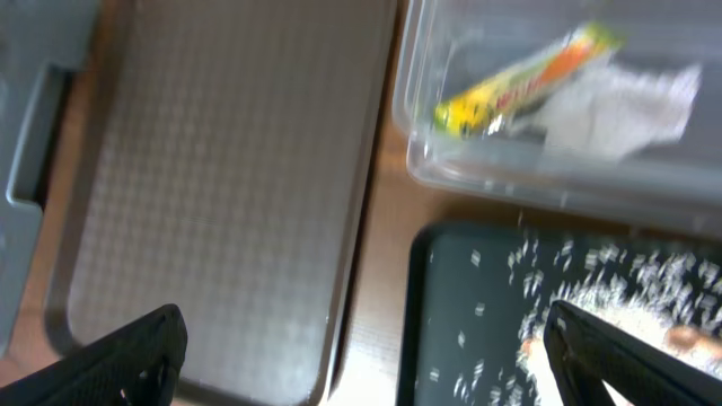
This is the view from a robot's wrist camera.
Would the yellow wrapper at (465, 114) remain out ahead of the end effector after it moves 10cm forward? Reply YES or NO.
YES
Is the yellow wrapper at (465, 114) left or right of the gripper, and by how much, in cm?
7.7cm to the right
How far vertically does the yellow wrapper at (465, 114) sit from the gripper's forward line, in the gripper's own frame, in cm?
1.8cm up
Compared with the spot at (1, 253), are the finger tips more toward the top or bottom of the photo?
bottom
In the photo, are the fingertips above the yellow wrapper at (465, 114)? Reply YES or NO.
NO
